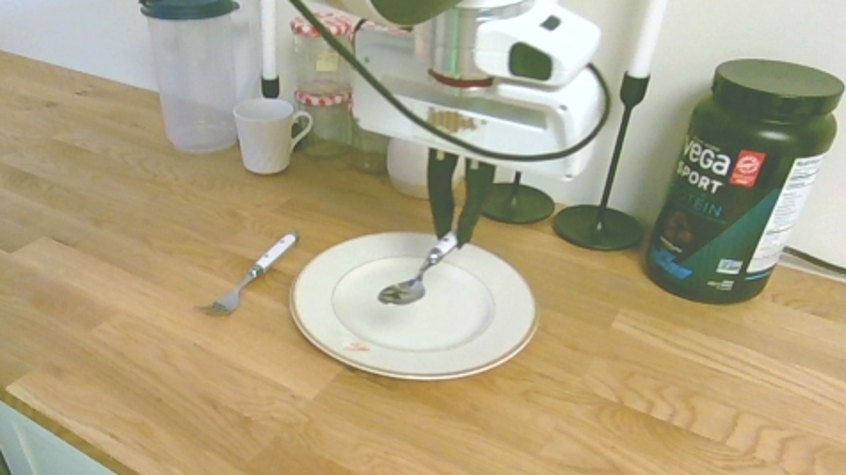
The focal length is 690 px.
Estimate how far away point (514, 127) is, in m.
0.51
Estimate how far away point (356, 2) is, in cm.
39.6
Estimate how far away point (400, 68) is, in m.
0.53
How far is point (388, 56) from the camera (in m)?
0.53
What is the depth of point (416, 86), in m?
0.54
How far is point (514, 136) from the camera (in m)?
0.51
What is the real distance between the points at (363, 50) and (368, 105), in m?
0.04
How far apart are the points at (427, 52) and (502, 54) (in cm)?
5.5
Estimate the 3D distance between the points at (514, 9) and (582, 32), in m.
0.05
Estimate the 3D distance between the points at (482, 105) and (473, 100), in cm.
0.8
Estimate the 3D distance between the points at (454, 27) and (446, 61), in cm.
2.4
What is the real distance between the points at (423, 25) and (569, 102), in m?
0.11
